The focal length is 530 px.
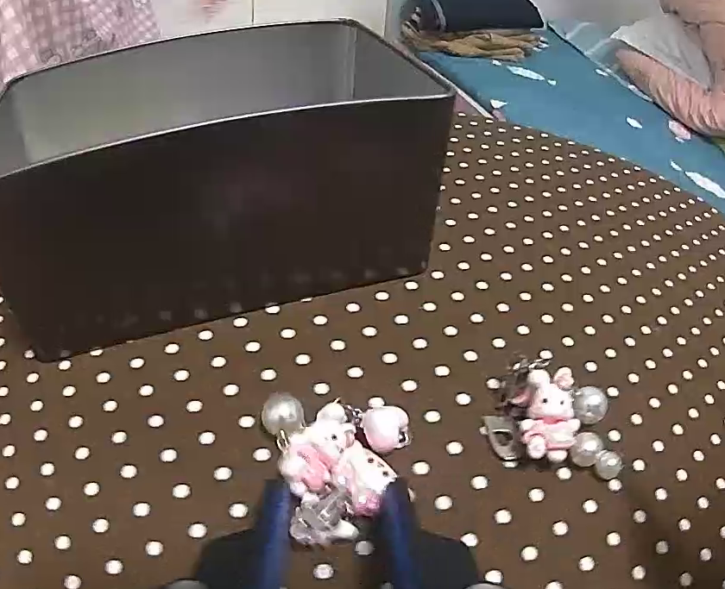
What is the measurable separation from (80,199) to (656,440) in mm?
182

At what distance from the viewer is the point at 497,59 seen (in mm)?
1274

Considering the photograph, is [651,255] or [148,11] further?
[148,11]

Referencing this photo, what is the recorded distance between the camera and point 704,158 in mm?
1046

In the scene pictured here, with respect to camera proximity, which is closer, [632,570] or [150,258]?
[632,570]

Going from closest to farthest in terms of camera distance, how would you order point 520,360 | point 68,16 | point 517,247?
point 520,360
point 517,247
point 68,16

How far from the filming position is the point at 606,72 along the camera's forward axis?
4.482 feet

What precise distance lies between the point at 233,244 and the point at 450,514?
3.82 inches

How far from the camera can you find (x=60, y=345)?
152 millimetres

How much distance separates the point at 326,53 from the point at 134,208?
12.5 centimetres

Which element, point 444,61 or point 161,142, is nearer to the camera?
point 161,142

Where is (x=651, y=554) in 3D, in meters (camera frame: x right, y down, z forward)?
(0.081, 0.069, 0.119)

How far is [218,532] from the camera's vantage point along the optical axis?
0.119 meters

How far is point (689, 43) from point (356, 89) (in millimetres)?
1431

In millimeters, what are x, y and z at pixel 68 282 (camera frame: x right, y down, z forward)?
(-85, -6, 139)

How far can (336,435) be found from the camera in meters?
0.130

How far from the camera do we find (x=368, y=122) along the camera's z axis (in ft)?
0.468

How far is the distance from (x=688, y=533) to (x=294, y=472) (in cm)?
11.5

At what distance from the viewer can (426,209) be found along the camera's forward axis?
17.4 cm

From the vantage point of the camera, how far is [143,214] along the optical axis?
5.30 inches

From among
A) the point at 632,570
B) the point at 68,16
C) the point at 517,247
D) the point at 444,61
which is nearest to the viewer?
the point at 632,570

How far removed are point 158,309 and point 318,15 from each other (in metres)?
1.452

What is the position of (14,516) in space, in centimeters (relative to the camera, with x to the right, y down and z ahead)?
(-9.6, 5.8, 11.4)
